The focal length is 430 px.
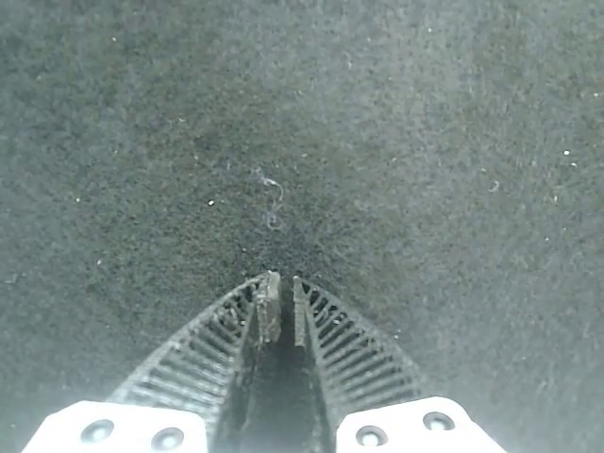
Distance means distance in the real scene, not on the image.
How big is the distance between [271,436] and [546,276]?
0.100m

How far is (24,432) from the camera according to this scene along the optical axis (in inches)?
5.80

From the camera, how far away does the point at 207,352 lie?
9.7 cm

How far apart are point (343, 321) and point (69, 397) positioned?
104 millimetres

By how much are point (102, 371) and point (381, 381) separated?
0.340 feet

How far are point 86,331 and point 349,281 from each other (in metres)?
0.092

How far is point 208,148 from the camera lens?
0.149 meters

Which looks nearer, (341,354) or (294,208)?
(341,354)

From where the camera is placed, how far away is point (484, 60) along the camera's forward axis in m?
0.143

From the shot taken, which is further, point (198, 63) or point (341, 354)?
point (198, 63)

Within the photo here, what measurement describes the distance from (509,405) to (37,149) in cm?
18.1

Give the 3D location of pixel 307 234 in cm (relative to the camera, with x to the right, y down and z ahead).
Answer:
(0.3, 0.5, 14.5)

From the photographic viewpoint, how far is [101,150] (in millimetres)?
152

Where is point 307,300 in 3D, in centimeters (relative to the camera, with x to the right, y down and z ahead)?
(0.3, 2.2, 11.8)

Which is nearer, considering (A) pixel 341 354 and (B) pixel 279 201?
(A) pixel 341 354

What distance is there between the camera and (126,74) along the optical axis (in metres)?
0.152

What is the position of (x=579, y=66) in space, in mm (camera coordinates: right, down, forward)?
(92, -50, 140)

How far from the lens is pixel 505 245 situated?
139mm

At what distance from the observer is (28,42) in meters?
0.156

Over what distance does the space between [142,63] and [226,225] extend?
0.065 metres

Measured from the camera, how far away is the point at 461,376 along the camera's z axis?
137mm
